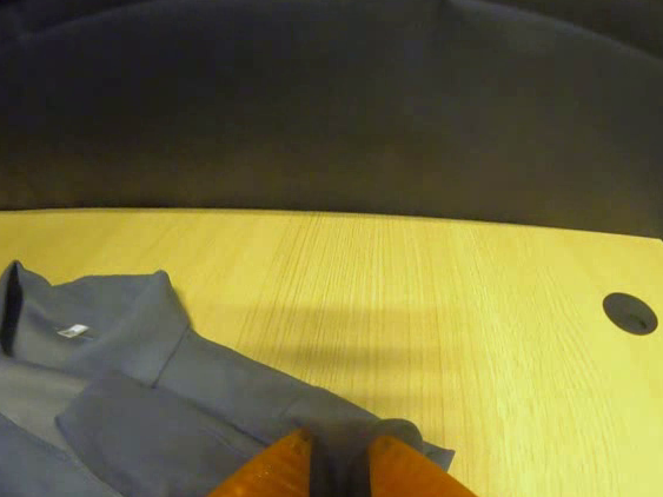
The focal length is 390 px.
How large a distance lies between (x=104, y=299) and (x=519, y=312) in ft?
1.032

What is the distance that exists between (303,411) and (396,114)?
0.786 ft

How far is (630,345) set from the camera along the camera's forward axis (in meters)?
0.211

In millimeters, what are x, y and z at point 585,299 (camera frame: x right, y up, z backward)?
(210, -45, -259)

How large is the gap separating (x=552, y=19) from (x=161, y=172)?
369mm

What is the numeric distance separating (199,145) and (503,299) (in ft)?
0.957

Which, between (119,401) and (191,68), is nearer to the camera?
(119,401)

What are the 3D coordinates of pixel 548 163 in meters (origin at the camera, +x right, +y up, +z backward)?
(0.189, 0.087, -0.285)

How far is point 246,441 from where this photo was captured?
163 mm

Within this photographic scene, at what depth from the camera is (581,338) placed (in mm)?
225

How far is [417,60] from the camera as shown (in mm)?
230

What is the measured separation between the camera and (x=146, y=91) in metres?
0.261

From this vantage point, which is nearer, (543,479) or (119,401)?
(543,479)

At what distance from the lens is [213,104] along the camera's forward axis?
0.274 meters

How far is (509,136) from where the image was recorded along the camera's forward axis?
271 mm

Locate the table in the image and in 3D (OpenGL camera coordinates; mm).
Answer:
[517, 304], at (141, -47, -260)

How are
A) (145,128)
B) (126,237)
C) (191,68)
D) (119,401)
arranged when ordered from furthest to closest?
(126,237)
(145,128)
(191,68)
(119,401)

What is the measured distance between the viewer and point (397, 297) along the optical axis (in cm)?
27.1
